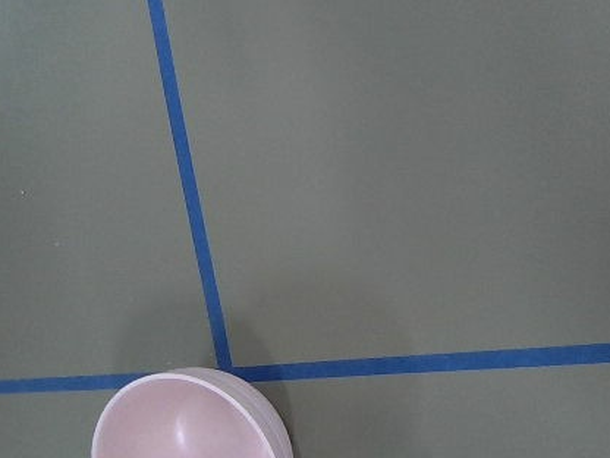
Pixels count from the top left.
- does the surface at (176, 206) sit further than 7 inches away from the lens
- yes
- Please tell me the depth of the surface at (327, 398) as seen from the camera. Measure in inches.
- ~15.8 inches
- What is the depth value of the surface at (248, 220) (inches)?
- ~16.0 inches
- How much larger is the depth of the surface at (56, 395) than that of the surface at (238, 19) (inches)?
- ~3.6 inches
